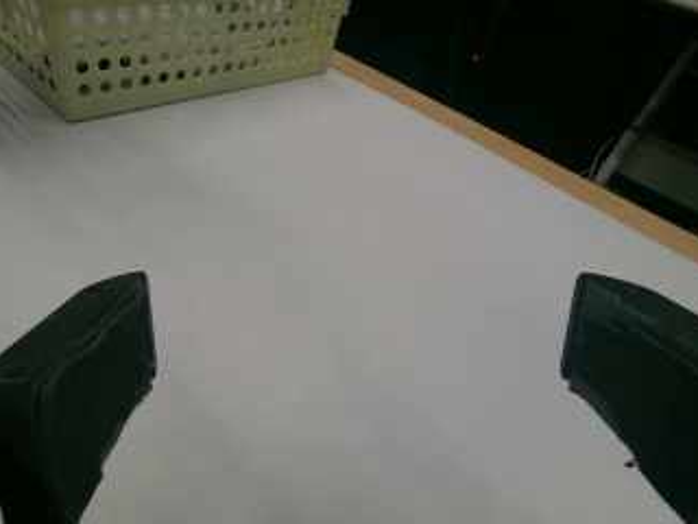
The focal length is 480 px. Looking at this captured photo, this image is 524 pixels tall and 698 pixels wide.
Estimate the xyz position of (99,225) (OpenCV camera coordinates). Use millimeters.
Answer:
(-134, -19, 246)

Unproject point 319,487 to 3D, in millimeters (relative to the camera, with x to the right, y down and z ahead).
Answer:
(-11, 83, 174)

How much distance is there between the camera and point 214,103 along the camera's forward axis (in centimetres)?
37.9

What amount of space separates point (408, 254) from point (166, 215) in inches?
5.70

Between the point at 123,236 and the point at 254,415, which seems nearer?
the point at 254,415

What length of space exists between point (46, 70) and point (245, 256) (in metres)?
0.19

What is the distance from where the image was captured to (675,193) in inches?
61.05

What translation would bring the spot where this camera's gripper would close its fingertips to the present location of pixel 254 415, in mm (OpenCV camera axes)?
(-40, 56, 76)

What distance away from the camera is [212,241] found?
25.9 cm

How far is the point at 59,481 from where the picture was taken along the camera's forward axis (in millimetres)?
60

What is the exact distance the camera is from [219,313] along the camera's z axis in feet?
0.73

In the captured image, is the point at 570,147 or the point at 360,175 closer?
the point at 360,175

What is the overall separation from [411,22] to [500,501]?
66.92 inches

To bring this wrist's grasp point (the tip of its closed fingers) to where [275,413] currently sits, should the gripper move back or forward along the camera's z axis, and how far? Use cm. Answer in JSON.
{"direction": "forward", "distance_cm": 7.9}

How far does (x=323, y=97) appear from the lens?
439mm

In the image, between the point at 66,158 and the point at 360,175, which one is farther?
the point at 360,175

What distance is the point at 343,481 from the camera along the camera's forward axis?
17.9 centimetres

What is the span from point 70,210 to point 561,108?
1765 millimetres

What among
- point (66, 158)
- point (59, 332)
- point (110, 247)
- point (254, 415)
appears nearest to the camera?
point (59, 332)

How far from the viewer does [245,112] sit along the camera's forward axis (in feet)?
1.24

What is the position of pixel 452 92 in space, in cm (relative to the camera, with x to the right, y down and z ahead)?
(40.3, -66.5, 189.1)

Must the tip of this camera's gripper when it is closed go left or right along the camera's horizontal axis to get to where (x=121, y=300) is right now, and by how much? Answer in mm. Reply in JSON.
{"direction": "left", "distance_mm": 41}

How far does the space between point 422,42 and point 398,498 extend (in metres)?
1.69

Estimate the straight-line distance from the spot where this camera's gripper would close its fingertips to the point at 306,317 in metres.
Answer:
0.13

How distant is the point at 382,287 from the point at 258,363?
87 millimetres

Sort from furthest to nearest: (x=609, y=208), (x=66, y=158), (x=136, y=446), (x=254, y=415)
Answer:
(x=609, y=208), (x=66, y=158), (x=254, y=415), (x=136, y=446)

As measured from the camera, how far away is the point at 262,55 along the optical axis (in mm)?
401
